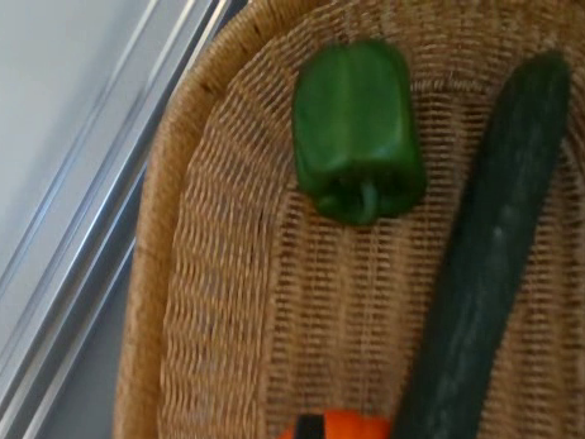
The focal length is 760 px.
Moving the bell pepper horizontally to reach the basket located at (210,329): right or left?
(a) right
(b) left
b
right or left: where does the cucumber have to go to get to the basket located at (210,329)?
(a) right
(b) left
b
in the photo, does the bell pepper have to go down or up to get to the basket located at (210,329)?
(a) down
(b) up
a
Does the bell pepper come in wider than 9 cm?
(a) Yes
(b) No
b
